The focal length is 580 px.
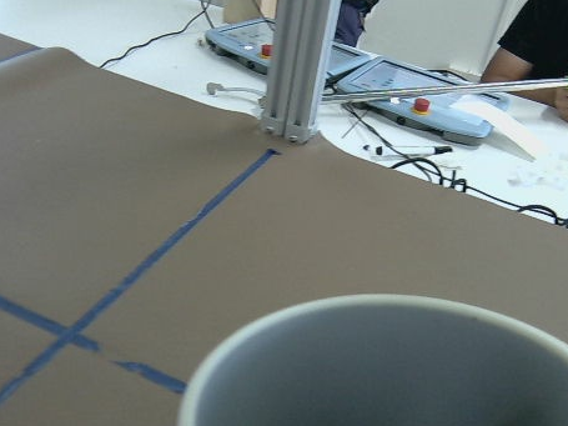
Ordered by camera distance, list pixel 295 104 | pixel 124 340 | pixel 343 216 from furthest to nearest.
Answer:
1. pixel 295 104
2. pixel 343 216
3. pixel 124 340

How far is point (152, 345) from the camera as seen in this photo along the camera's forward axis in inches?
16.99

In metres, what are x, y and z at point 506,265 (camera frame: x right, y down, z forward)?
(0.224, 0.053, 0.570)

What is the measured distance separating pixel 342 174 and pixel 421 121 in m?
0.394

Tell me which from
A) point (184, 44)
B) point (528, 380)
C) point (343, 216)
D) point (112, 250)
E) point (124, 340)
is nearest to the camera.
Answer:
point (528, 380)

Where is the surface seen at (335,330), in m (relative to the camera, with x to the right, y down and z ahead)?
(0.013, 0.031, 0.151)

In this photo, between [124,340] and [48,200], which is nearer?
[124,340]

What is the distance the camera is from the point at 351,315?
15.0 cm

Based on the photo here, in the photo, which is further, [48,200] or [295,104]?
[295,104]

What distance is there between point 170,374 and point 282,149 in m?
0.354

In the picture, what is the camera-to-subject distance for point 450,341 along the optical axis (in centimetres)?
14.8

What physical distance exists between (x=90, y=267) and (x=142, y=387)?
136 mm

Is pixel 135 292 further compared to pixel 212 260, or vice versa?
pixel 212 260

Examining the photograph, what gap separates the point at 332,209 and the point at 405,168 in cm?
32.9

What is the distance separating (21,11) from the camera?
123.7 cm

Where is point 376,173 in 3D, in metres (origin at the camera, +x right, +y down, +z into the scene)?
(0.111, -0.048, 0.689)

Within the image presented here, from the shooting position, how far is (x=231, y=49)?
116.3 cm

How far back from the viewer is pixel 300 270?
0.524 meters

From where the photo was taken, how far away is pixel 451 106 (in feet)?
3.478

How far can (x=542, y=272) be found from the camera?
56.8cm

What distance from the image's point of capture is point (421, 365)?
152mm

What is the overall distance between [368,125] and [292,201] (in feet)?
1.469

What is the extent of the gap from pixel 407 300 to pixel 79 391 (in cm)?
31.0
